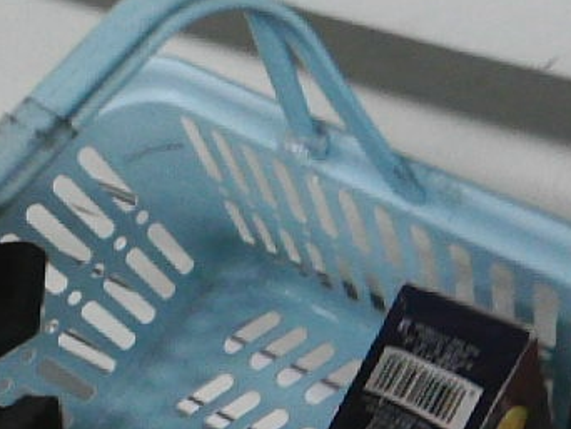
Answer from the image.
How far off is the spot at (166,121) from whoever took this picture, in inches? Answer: 14.0 inches.
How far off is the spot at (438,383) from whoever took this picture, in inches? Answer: 9.0 inches.
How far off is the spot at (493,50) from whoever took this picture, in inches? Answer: 8.4 inches.
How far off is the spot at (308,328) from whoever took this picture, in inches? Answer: 16.6 inches.
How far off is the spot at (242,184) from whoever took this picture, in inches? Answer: 14.6 inches.
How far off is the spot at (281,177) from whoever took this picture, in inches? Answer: 13.2 inches.
